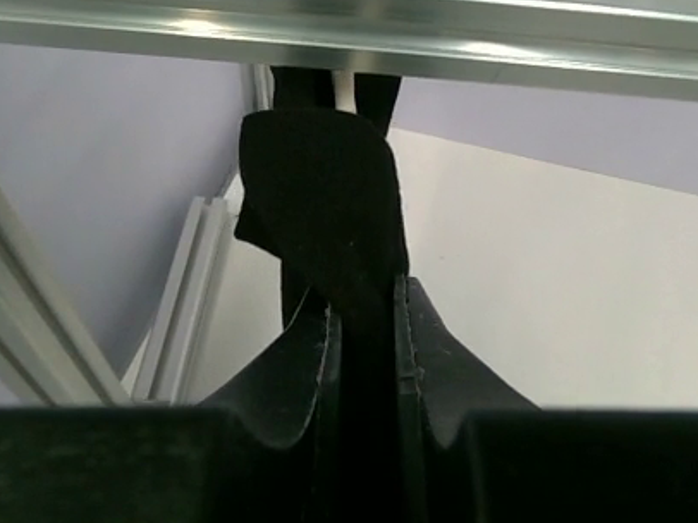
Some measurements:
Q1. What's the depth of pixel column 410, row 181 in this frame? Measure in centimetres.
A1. About 82.9 centimetres.

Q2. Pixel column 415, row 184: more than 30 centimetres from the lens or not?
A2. Yes.

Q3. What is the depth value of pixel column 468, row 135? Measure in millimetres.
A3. Pixel column 468, row 135 sits about 849 millimetres away.

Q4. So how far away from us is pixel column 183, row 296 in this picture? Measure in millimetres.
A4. Estimated at 692 millimetres.

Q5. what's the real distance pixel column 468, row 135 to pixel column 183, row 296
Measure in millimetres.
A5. approx 408 millimetres

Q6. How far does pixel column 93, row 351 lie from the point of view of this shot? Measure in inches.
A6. Approximately 16.8 inches.

